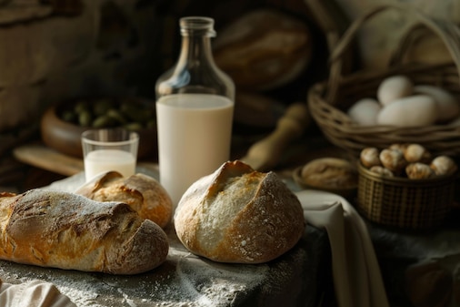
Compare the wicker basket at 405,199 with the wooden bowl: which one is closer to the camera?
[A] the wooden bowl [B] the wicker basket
B
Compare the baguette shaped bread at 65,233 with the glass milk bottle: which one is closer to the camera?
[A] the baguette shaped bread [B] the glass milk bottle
A
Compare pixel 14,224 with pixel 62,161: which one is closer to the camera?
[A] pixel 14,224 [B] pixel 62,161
A
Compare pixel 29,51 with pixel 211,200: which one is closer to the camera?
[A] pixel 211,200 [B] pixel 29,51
A
